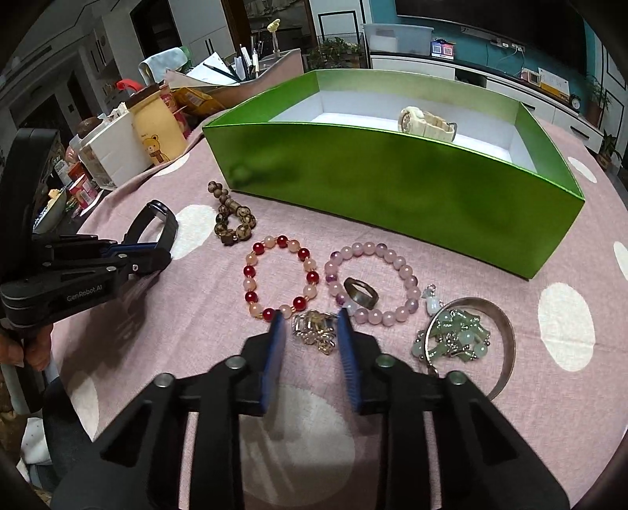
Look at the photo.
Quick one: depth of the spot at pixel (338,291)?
13.6 centimetres
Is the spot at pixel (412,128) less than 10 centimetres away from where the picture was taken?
no
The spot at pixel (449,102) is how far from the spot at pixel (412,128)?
8.5 centimetres
